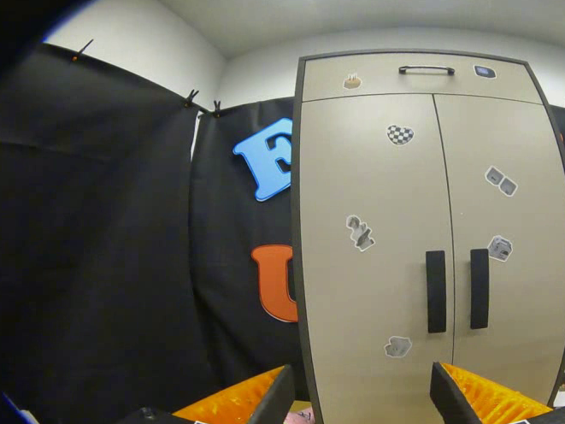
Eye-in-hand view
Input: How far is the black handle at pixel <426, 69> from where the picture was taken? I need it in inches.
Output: Around 17.0 inches.
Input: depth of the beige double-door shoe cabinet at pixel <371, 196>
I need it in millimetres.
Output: It's roughly 422 millimetres from the lens.
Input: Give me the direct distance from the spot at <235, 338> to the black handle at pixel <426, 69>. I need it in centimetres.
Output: approx 108.5 centimetres
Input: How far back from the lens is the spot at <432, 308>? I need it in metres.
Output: 0.351 metres.
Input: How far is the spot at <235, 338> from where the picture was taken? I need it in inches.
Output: Estimated at 36.2 inches.
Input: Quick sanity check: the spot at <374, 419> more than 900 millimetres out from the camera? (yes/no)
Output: no
